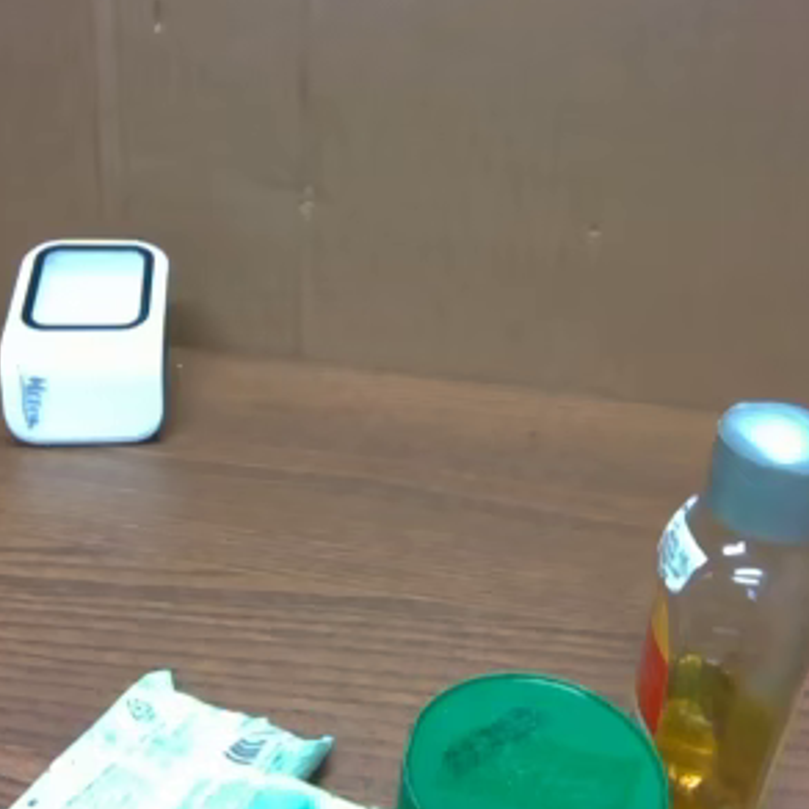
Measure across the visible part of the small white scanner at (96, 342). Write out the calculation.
True size ≈ 8.9 cm
Opposite edges: (1, 342), (164, 342)
Apparent size = 164 - 1 = 163 px
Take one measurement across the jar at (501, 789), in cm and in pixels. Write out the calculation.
True size ≈ 6.1 cm
Opposite edges: (401, 789), (666, 789)
Apparent size = 666 - 401 = 265 px
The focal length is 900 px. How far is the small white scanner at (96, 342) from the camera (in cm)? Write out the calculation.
Depth = focal length × true size / apparent size = 900 × 8.9 / 163 = 49.1 cm
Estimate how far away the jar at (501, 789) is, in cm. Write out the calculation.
Depth = focal length × true size / apparent size = 900 × 6.1 / 265 = 20.7 cm
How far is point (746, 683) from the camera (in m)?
0.22
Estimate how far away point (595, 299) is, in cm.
59.5
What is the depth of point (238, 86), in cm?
58.1
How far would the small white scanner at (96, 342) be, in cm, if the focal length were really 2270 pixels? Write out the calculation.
Depth = focal length × true size / apparent size = 2270 × 8.9 / 163 = 123.9 cm
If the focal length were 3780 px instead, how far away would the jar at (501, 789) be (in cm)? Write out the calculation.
Depth = focal length × true size / apparent size = 3780 × 6.1 / 265 = 87.0 cm
